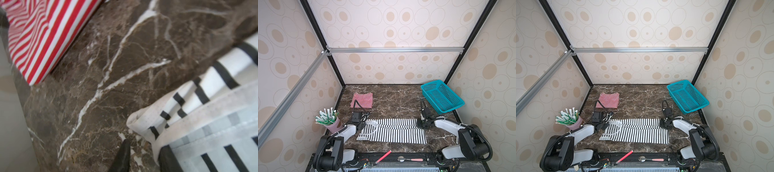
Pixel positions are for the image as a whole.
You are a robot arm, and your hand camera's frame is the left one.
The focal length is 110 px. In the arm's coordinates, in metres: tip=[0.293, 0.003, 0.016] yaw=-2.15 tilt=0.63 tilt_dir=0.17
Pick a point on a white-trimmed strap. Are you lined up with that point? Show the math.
White-trimmed strap: at (158, 121)
Where the gripper would land if it went straight down: (148, 140)
Error right in the image ≈ 0.013 m
Error up in the image ≈ 0.022 m
Image right, in the arm's axes = (cos(yaw), sin(yaw)) = (cos(-2.15), sin(-2.15)) = (-0.547, -0.837)
Image up, in the arm's axes = (-sin(yaw), cos(yaw)) = (0.837, -0.547)
Move = error right × image right + error up × image up = 0.013 × (-0.547, -0.837) + 0.022 × (0.837, -0.547) = (0.011, -0.023) m
Goal = tip + move = (0.293, 0.003) + (0.011, -0.023) = (0.304, -0.020) m
Distance to move = √(0.011² + (-0.023)²) = 0.025 m
Lined up (within 0.02 m)? 0.025 ≥ 0.02, so no
